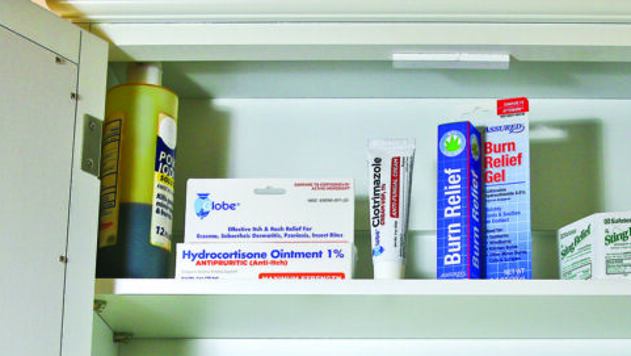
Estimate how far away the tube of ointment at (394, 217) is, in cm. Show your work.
Edges: (391, 140), (391, 279)
True size ≈ 16.8 cm
Size in pixels = 279 - 140 = 139 px
Focal length ≈ 1230 px
Distance from the camera = focal length * true size / size in pixels = 1230 * 16.8 / 139 = 148.7 cm
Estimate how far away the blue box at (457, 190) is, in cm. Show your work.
Edges: (460, 120), (459, 279)
True size ≈ 18.8 cm
Size in pixels = sqrt((460 - 459)^2 + (279 - 120)^2) = 159 px
Distance from the camera = focal length * true size / size in pixels = 1230 * 18.8 / 159 = 145.4 cm
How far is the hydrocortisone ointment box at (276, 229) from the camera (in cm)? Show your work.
Edges: (176, 249), (355, 249)
True size ≈ 21.1 cm
Size in pixels = 355 - 176 = 179 px
Distance from the camera = focal length * true size / size in pixels = 1230 * 21.1 / 179 = 145.0 cm
